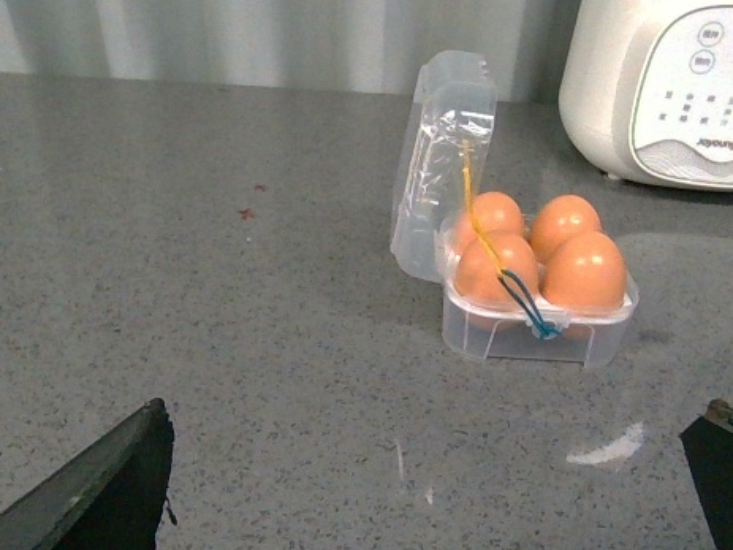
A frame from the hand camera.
Compute the depth of the egg at pixel x=586, y=268 in camera coordinates.
Answer: 31.2 cm
Does the egg at pixel x=586, y=268 appear on the left or right relative to the tool tip?
Answer: Right
